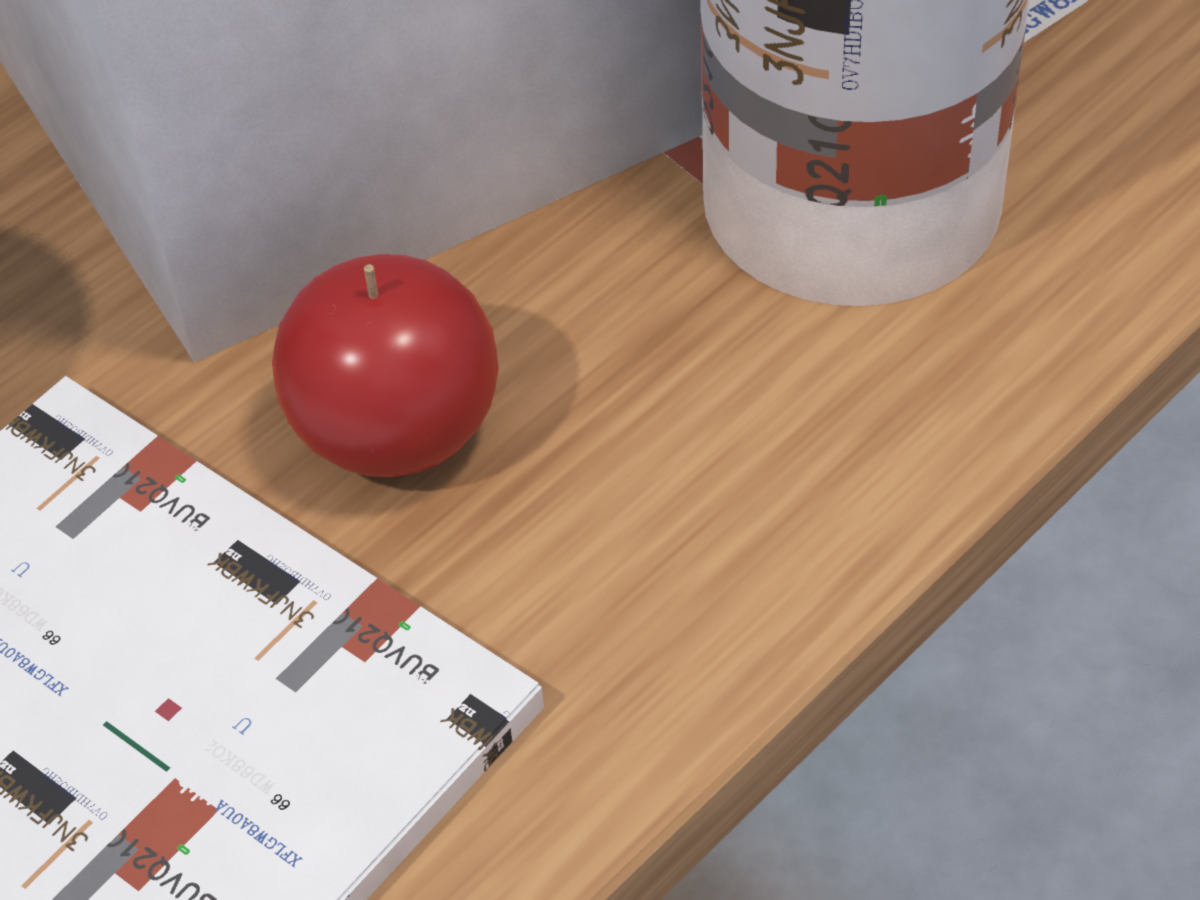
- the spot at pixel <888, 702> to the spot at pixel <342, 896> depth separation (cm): 85.2
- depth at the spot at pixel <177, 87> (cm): 59.4
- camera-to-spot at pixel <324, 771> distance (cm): 56.8
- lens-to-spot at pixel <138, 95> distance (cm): 58.9
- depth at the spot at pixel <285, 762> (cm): 57.0
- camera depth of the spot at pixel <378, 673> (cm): 58.5
